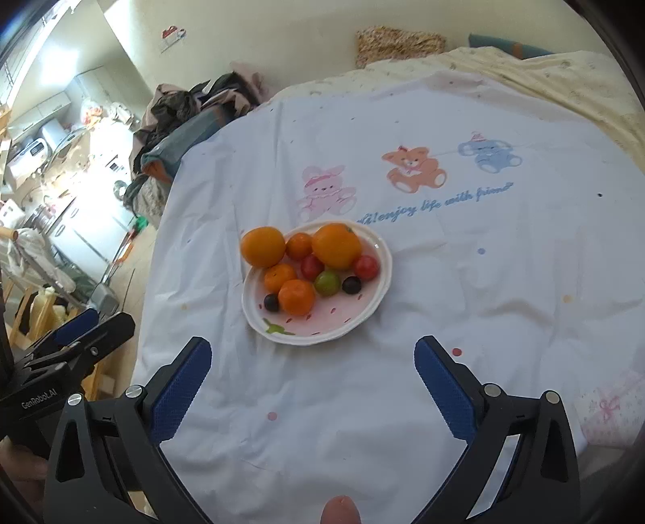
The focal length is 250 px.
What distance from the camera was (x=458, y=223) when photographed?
0.947 ft

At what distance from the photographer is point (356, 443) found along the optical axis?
7.11 inches

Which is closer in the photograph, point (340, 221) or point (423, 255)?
point (423, 255)

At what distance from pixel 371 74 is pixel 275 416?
3.932 feet

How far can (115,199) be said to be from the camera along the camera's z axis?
2.002 meters

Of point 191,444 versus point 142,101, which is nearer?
point 191,444

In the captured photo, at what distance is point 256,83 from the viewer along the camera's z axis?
107.8cm

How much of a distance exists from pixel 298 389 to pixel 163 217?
18.87 inches

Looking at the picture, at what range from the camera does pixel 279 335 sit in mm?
270

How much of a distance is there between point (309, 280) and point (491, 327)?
9.04 inches

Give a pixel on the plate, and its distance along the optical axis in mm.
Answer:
(322,336), 249 mm

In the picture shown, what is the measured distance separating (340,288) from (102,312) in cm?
190.0

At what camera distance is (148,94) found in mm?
2245

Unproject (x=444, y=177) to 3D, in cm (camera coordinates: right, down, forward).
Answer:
(21.5, -14.7, 34.4)

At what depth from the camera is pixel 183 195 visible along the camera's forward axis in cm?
50.9

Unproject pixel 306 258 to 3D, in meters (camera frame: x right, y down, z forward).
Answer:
(-0.008, -0.013, 0.331)

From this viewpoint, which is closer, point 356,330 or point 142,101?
point 356,330

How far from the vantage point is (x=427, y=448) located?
15.0cm
